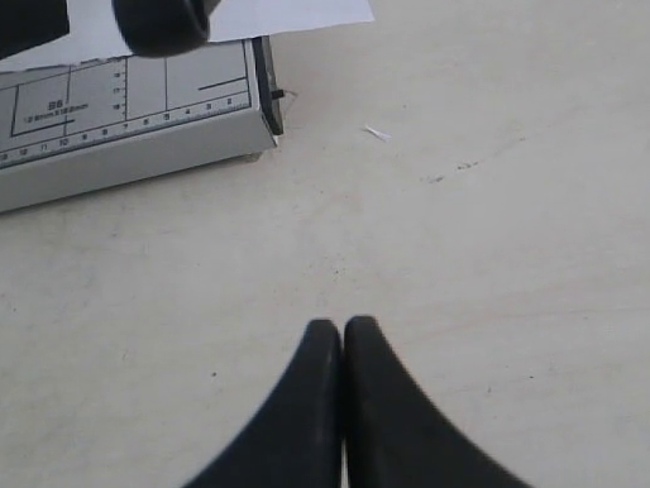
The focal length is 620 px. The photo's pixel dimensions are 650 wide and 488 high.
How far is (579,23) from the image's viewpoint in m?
0.311

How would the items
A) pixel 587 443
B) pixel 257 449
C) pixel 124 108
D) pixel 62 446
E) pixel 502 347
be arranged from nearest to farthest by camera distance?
pixel 257 449, pixel 587 443, pixel 502 347, pixel 62 446, pixel 124 108

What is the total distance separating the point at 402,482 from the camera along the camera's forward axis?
0.068 meters

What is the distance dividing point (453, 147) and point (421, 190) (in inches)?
1.09

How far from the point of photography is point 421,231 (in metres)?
0.281

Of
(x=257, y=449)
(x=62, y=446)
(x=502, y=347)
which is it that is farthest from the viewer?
(x=62, y=446)

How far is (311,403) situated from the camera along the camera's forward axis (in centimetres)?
8.7

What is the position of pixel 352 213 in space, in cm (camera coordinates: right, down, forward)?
(1.3, -1.5, 29.2)

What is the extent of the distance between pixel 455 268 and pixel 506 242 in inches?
0.99

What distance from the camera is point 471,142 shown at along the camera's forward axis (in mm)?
295

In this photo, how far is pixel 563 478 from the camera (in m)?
0.230

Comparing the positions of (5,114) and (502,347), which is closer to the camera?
(502,347)

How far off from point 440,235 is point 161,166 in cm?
14.0

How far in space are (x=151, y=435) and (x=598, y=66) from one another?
266 millimetres

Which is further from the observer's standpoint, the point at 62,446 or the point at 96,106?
the point at 96,106

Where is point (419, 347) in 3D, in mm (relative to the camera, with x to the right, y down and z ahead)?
(39, 42, 260)

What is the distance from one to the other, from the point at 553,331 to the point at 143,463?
17.3 centimetres

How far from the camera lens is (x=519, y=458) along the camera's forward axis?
0.773 ft

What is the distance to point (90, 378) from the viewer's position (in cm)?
28.4

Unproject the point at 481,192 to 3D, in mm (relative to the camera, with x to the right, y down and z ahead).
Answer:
(72, -23, 283)

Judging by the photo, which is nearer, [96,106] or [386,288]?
[386,288]

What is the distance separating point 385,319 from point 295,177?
8.6cm

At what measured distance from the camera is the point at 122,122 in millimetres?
293
